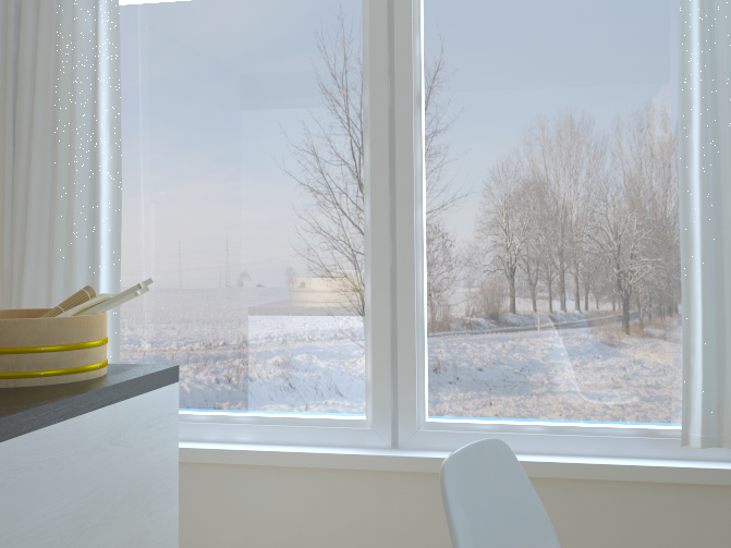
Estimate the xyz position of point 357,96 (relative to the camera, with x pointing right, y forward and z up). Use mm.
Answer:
(-27, 3374, 628)

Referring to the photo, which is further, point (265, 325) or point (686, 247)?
point (265, 325)

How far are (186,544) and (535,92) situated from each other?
1.97 meters

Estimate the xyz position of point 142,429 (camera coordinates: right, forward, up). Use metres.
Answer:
(-0.49, 2.15, -0.34)

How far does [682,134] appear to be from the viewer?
304cm

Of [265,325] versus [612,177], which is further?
[265,325]

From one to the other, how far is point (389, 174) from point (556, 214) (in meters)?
0.58

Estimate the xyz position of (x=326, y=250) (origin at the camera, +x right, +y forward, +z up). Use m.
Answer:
(-0.14, 3.41, 0.09)

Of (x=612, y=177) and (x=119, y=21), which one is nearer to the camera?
(x=612, y=177)

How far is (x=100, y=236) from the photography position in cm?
341

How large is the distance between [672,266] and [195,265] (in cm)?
166

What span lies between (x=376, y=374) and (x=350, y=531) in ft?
1.72

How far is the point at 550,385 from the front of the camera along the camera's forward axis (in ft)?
10.7

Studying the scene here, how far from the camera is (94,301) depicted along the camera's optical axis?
2.25 metres

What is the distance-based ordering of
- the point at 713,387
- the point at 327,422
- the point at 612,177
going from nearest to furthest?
the point at 713,387 → the point at 612,177 → the point at 327,422

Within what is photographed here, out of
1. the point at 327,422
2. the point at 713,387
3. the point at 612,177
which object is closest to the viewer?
the point at 713,387

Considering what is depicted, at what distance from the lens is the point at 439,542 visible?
3263mm

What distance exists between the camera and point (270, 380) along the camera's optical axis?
3.47m

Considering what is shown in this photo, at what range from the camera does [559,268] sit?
3.24 meters

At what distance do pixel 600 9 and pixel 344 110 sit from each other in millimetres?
942

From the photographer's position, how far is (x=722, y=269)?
3.01 m

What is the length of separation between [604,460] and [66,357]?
1826 millimetres

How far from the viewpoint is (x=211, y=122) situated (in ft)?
11.4
